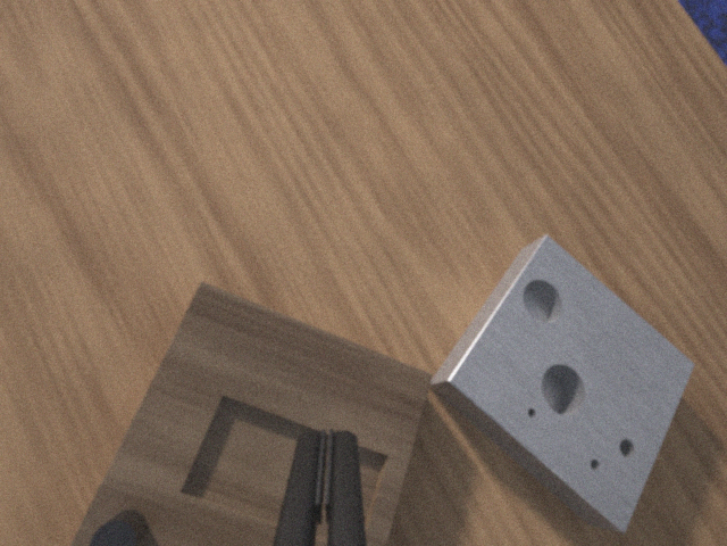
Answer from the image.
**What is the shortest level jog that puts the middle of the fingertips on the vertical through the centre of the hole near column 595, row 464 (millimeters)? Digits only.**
154

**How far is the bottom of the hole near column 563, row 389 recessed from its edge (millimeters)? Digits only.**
17

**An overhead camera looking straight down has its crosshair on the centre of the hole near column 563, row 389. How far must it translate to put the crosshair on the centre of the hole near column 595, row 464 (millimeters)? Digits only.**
38

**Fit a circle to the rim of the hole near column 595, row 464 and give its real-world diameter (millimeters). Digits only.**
5

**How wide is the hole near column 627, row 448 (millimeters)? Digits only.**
9

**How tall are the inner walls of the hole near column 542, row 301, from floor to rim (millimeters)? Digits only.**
11

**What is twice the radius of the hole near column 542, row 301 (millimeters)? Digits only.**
24

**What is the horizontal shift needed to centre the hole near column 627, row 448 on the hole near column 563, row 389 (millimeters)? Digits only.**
44

